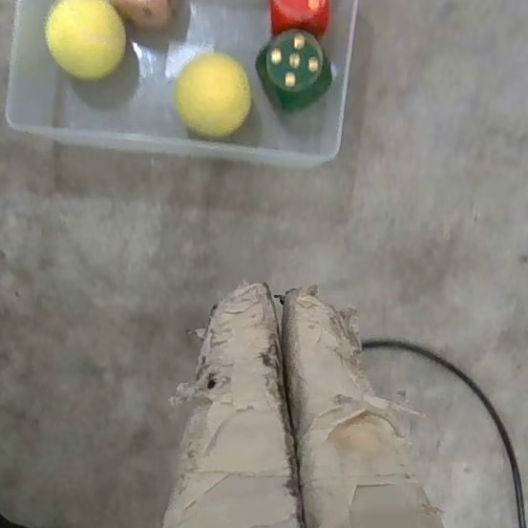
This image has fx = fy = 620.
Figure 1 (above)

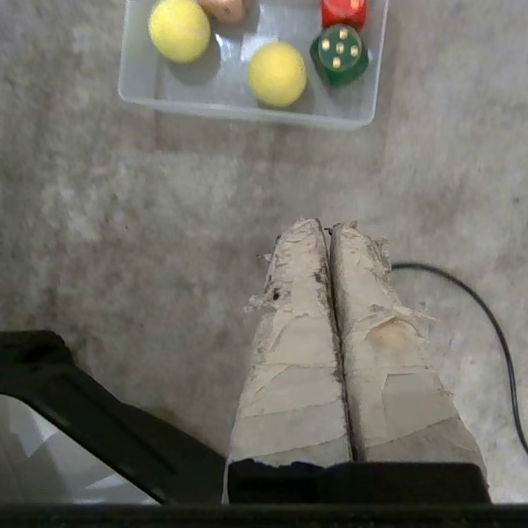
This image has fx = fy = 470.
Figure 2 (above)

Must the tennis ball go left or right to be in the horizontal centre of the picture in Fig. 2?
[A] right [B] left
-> [A]
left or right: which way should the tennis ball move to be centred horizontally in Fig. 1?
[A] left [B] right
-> [B]
